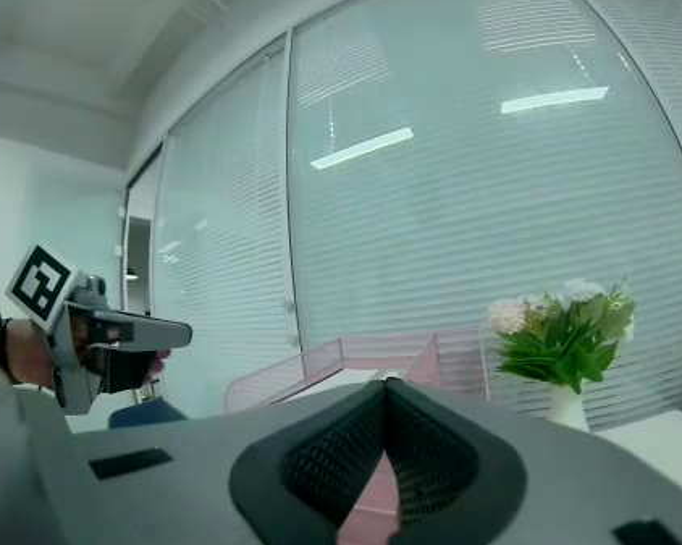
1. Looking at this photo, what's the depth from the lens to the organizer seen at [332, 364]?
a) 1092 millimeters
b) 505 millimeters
b
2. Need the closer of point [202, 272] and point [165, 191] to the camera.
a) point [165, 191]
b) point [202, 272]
b
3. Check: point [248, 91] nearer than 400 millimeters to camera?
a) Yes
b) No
b
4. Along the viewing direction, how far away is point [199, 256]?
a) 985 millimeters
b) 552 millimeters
a
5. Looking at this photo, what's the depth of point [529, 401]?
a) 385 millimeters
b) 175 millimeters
a
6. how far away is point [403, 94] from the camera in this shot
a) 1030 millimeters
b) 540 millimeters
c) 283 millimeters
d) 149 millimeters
b
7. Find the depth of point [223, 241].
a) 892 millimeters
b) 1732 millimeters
a
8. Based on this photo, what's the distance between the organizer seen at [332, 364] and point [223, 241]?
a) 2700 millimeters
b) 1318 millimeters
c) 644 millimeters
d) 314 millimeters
c
